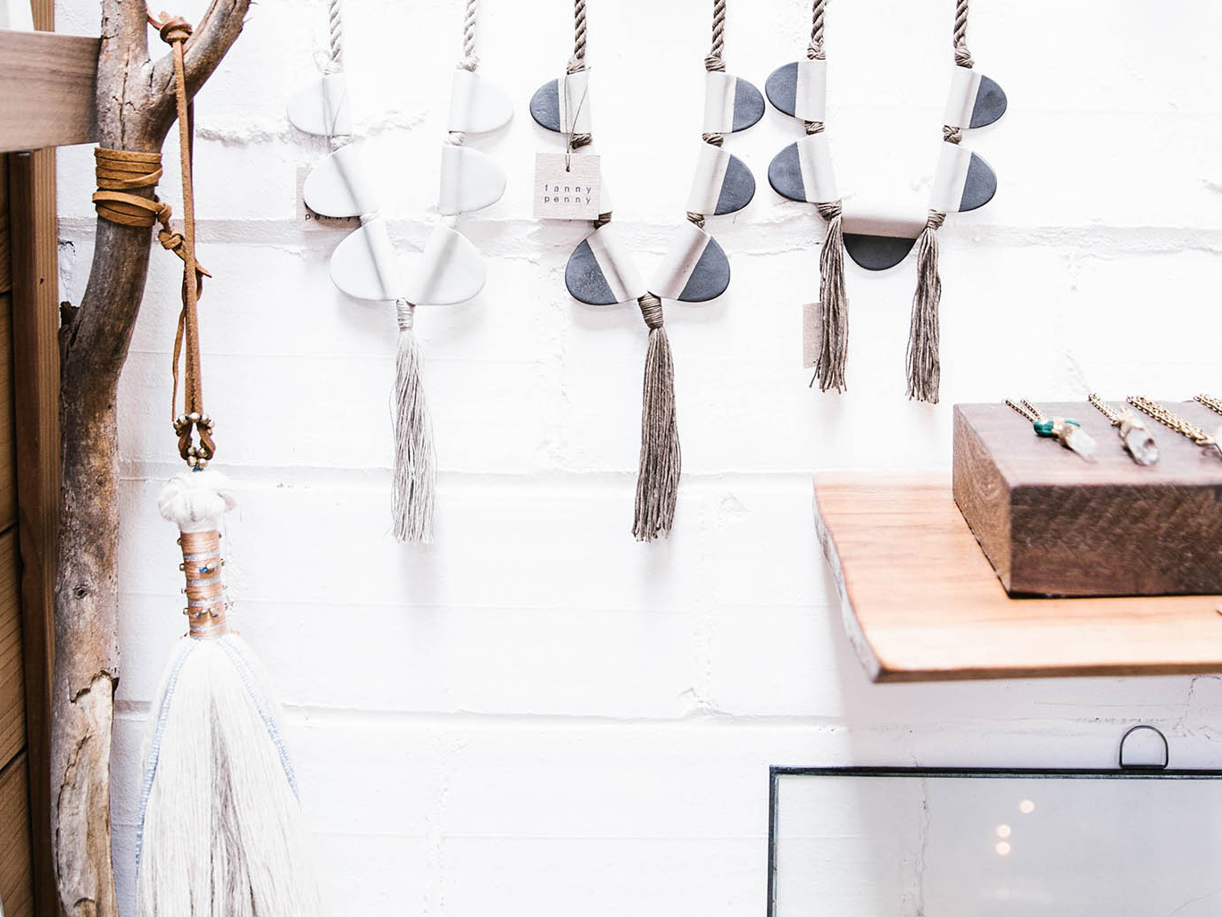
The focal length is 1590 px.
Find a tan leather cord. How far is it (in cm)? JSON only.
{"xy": [142, 212], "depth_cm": 94.7}
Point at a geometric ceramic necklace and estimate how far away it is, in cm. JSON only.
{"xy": [590, 195], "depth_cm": 111.0}
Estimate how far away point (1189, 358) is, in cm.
115.5
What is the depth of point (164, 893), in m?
0.98
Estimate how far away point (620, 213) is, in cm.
113.9
